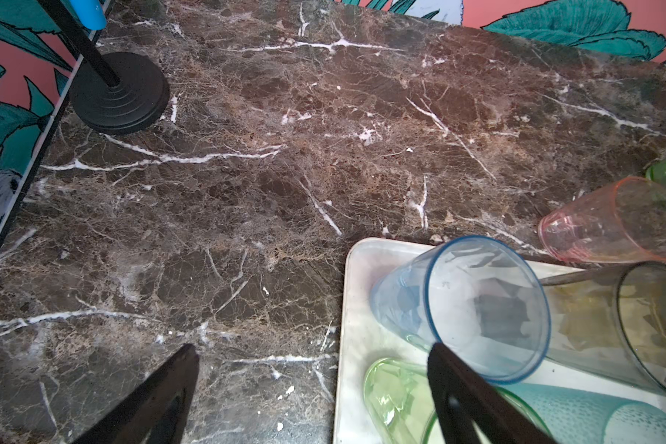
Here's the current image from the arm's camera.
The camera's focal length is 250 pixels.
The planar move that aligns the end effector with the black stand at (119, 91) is 9 in left and 3 in up.
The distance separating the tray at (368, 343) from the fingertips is 8 in.
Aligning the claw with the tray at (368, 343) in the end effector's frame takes 2 in right and 6 in down.
